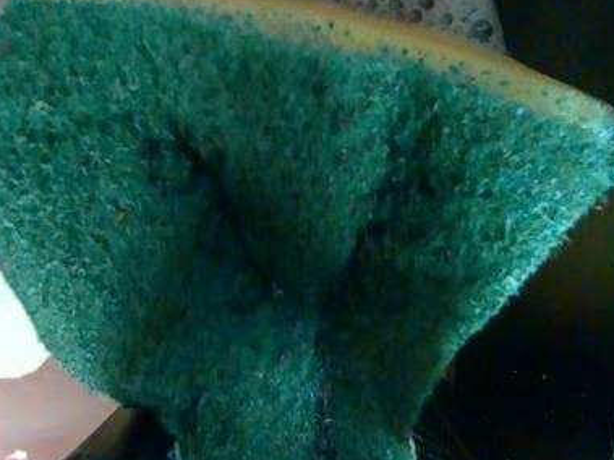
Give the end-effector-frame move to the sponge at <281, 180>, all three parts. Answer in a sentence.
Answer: I'd say 0.1 cm to the left, 4.5 cm up and 1.0 cm back.
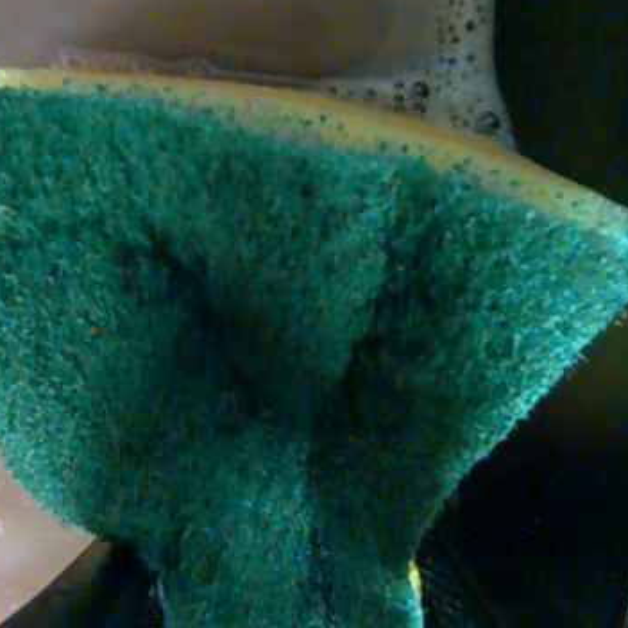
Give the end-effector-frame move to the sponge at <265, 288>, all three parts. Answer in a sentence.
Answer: I'd say 0.2 cm to the left, 4.7 cm up and 1.4 cm back.
